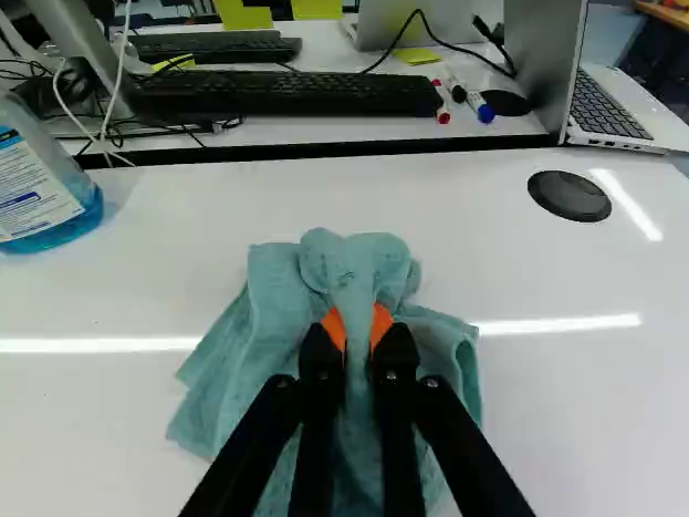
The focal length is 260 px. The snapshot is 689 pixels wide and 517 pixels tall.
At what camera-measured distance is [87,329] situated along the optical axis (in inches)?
8.25

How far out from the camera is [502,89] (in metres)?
0.45

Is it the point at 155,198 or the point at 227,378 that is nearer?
the point at 227,378

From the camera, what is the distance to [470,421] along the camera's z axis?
10.1 centimetres

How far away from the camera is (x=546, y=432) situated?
6.18 inches

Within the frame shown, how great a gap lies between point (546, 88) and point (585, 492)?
1.452 ft

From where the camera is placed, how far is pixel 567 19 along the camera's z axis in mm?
270

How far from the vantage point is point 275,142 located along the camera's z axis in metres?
0.36

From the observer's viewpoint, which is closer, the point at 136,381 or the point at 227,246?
the point at 136,381

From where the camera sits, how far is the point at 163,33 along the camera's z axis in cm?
66.1

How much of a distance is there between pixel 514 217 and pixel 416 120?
8.28 inches

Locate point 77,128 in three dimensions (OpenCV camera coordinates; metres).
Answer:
(-0.361, -0.175, 0.370)

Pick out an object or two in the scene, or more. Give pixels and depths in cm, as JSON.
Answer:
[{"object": "white tabletop", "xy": [80, 437], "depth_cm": 16.3}]

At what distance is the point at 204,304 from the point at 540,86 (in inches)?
19.87

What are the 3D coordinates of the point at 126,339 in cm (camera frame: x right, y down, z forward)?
(-16.7, 6.2, 20.4)

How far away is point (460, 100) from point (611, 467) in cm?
47.0

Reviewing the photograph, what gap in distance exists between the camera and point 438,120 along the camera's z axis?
382 mm

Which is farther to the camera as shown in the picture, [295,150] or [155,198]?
[295,150]
